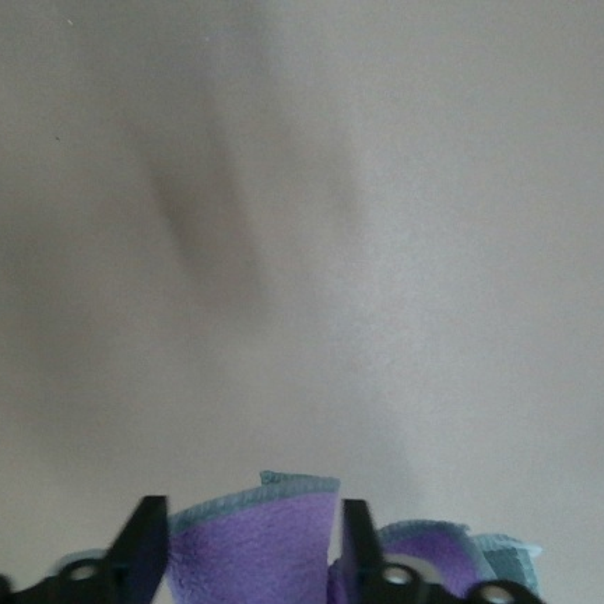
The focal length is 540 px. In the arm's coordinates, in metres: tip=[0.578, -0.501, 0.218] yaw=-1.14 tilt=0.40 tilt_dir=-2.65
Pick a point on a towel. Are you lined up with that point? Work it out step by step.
Towel: at (256, 587)
Going straight down, the gripper lands at: (254, 546)
Gap right in the image ~ 0.001 m
Gap up in the image ~ 0.010 m, after correcting for the viewing angle (in raw pixels, the point is below the landing spot)
Image right, in the arm's axes = (cos(yaw), sin(yaw)) = (cos(-1.14), sin(-1.14)) = (0.418, -0.909)
Image up, in the arm's axes = (-sin(yaw), cos(yaw)) = (0.909, 0.418)
Move = gap right * image right + gap up * image up = 0.001 * (0.418, -0.909) + 0.010 * (0.909, 0.418) = (0.010, 0.003) m
Goal = tip + move = (0.578, -0.501) + (0.010, 0.003) = (0.588, -0.498) m
Length of the move = sqrt(0.010**2 + 0.003**2) = 0.010 m
Lined up (within 0.02 m)? 0.010 < 0.02, so yes
